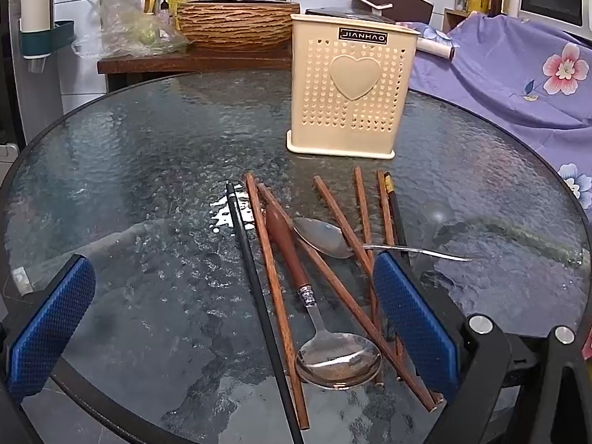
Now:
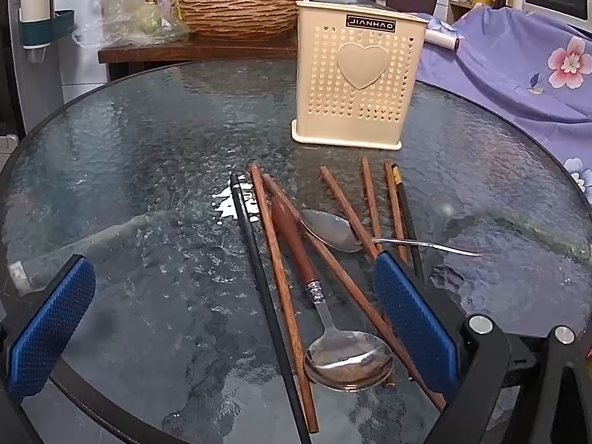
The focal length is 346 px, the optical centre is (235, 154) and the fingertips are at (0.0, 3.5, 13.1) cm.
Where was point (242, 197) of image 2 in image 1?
[238, 206]
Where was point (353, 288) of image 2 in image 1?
[344, 293]
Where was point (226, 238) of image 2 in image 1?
[221, 245]
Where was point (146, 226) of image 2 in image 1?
[145, 234]
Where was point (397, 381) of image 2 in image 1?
[386, 380]
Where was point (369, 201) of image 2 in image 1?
[361, 209]
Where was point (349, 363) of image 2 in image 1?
[337, 363]
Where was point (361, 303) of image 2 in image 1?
[352, 307]
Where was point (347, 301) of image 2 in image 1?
[338, 305]
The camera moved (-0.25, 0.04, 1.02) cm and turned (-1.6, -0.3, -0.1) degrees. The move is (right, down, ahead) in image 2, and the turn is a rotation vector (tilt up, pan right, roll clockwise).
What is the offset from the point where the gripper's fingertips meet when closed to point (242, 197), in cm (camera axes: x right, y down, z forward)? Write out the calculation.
Match in image 1: (238, 206)
Lens distortion: small
Corrected for the turn = (238, 206) rotated by (1.6, 0.3, 0.1) degrees = (240, 196)
Shift in x = 240 - 242 = -2 px, too small to triangulate
Depth ≈ 29.6 cm
Right of the camera = (x - centre x) * depth / focal length = (242 - 235) * 29.6 / 346 = 0.6 cm
Down from the camera = (y - centre y) * depth / focal length = (197 - 154) * 29.6 / 346 = 3.7 cm
Offset = (right, down, depth) - fingertips = (0.6, 3.7, 29.6) - (0.0, 3.5, 13.1) = (0.6, 0.2, 16.5) cm
Is that point where the fingertips would close? no
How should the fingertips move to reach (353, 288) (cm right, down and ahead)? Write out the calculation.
Match in image 1: (344, 293)
Lens distortion: too large to triangulate
Depth ≈ 19.5 cm
Right of the camera ≈ 7.3 cm
Down from the camera ≈ 8.3 cm
Offset = (right, down, depth) - fingertips = (7.3, 8.3, 19.5) - (0.0, 3.5, 13.1) = (7.3, 4.8, 6.4) cm
Is that point where the fingertips would close? no
